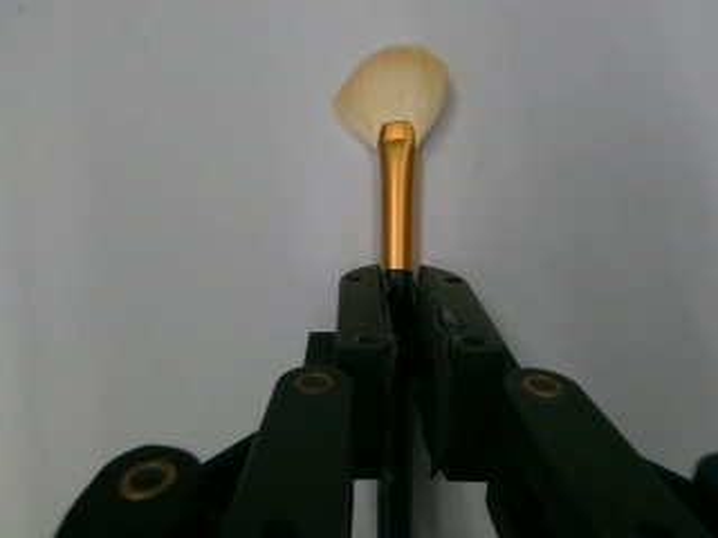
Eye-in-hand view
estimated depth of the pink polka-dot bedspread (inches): pink polka-dot bedspread not visible
makeup brush pixel: <396, 169>
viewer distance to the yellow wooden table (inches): not visible
pixel <162, 267> camera depth (inches): 4.5
camera-to-pixel <135, 164> distance (inches): 4.7
